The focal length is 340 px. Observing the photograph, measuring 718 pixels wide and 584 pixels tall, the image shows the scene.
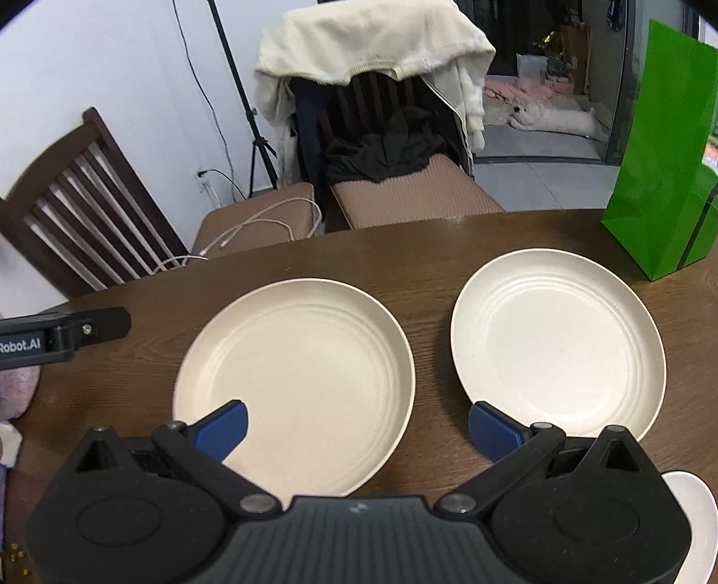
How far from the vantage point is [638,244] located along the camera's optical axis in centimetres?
28.6

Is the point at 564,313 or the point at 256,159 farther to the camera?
the point at 256,159

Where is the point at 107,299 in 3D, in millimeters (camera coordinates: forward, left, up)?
(398, 366, -2)

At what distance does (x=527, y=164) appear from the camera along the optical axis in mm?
1731

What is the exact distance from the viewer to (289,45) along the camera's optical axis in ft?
2.34

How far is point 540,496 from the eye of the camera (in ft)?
0.17

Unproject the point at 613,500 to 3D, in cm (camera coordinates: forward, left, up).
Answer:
(4.3, -5.1, -3.9)

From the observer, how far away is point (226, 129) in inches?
48.15

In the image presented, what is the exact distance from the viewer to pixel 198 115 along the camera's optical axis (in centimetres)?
116.4

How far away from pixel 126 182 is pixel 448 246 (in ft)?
2.72

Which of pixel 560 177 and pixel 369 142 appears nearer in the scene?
pixel 369 142

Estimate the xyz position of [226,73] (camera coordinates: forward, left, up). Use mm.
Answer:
(1052, 507, 859)

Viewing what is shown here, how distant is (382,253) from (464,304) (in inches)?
4.64

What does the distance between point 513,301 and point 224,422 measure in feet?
0.82

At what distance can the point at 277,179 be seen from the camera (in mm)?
1440

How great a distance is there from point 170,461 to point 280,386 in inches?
7.94

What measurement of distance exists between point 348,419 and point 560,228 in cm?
31.4

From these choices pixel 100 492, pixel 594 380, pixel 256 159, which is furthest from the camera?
pixel 256 159

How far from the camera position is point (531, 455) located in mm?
68

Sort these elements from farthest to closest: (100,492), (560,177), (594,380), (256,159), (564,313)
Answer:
(560,177) → (256,159) → (564,313) → (594,380) → (100,492)

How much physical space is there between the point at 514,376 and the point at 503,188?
1.61 m

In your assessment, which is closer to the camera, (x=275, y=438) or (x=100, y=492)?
(x=100, y=492)

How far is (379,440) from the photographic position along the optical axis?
21.9cm
